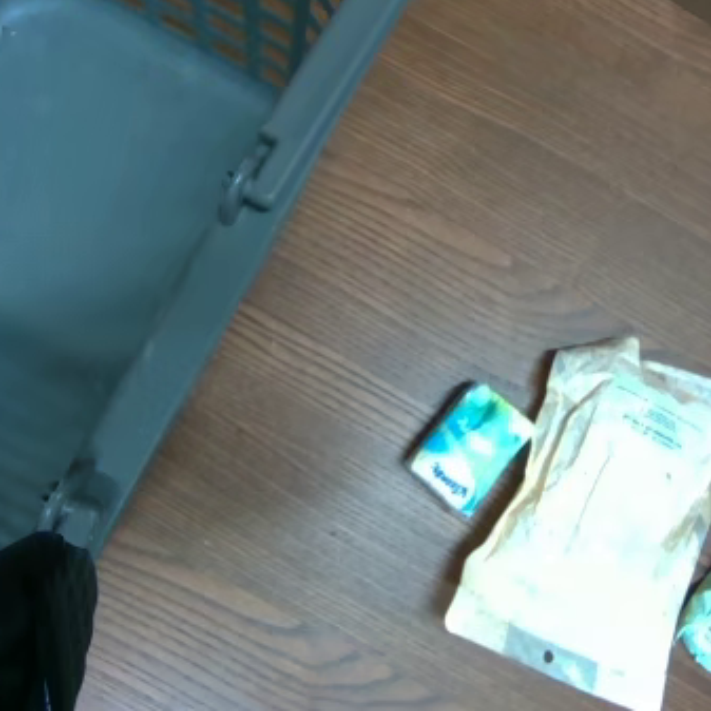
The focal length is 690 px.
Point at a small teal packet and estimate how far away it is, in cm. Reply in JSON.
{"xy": [479, 435], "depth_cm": 44.0}
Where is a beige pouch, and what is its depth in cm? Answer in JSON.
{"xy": [579, 572], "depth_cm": 43.6}
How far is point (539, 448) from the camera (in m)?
0.450
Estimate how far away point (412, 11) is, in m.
0.505
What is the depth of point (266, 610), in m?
0.437
